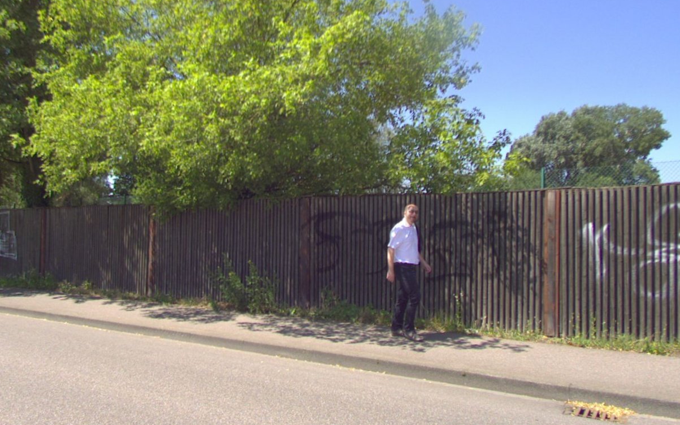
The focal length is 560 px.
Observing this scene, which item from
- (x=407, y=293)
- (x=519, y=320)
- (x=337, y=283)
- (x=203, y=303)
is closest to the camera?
(x=407, y=293)

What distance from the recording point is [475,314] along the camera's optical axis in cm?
882

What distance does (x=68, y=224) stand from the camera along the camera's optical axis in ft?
43.7

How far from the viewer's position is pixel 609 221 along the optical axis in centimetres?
807

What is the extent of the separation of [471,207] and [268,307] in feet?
12.8

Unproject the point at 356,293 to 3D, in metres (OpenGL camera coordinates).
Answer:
(0.27, -1.33, -9.69)

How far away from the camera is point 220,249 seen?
11069mm

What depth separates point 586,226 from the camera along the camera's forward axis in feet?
26.9

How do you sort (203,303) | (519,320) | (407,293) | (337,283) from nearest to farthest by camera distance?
(407,293), (519,320), (337,283), (203,303)

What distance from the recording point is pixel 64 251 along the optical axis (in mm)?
13312

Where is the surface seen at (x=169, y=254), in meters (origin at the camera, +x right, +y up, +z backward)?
(-3.67, -0.87, -11.77)

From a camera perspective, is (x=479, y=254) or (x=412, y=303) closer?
(x=412, y=303)

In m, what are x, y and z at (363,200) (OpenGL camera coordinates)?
(0.36, 0.19, -9.67)

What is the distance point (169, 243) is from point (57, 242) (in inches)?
153

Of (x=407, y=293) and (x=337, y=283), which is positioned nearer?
(x=407, y=293)

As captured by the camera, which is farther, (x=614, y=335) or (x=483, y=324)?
(x=483, y=324)

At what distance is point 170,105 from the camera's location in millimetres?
8069

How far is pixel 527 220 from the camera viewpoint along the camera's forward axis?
854cm

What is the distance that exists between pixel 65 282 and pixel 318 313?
24.6ft

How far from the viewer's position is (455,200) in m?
9.01

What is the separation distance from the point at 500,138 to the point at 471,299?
9.61 ft

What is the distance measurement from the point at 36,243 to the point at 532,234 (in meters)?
12.0

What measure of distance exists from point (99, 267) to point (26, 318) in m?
2.89
